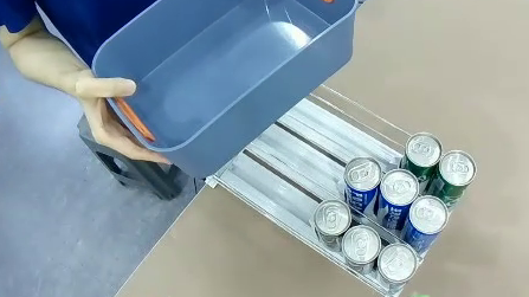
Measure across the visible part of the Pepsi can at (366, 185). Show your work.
Physical size ~ 4.4 cm
Edge pixels: (346, 185), (379, 185)
Size in the image = 379 - 346 = 33 px
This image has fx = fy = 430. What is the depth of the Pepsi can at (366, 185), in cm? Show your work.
Depth = focal length * physical size / size in the image = 430 * 4.4 / 33 = 57.3 cm
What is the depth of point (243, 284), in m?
0.68
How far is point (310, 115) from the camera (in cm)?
76.1
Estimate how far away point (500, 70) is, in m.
0.75
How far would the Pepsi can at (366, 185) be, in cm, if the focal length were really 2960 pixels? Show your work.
Depth = focal length * physical size / size in the image = 2960 * 4.4 / 33 = 394.7 cm
